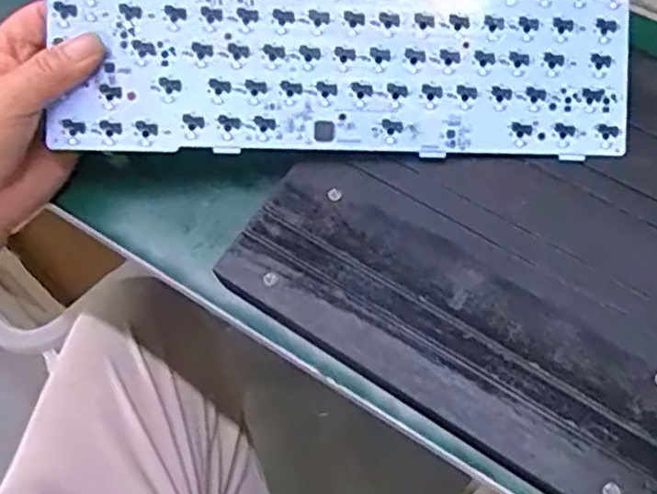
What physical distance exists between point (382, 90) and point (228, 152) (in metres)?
0.090

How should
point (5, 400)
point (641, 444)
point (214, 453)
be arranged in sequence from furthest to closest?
point (5, 400) → point (214, 453) → point (641, 444)

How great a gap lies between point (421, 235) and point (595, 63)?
0.136 metres

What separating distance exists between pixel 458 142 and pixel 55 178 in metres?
0.222

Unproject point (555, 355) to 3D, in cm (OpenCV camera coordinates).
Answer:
(11.0, 5.2, 32.8)

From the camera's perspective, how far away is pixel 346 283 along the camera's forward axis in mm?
355

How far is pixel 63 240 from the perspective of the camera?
127.5cm

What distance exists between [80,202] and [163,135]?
0.067 meters

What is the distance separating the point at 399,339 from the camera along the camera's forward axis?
13.34 inches

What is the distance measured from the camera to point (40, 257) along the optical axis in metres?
1.283

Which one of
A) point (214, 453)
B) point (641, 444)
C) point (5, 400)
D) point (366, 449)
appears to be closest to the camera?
point (641, 444)

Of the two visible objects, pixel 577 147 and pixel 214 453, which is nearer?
pixel 577 147

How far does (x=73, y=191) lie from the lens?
40.7 centimetres

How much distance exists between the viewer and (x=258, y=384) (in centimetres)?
106.9

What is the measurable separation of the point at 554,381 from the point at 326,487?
78.6 cm

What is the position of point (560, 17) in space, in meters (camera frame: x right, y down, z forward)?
(0.127, -0.125, 0.360)

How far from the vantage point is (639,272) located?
338 millimetres

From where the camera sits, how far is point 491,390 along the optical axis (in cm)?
32.4

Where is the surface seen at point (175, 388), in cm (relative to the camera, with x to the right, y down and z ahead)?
(-13.1, 12.2, 62.7)

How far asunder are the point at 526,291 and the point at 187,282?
0.178m

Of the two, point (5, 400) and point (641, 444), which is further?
point (5, 400)

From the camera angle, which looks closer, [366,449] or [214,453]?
[214,453]

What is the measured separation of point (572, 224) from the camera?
1.164 feet
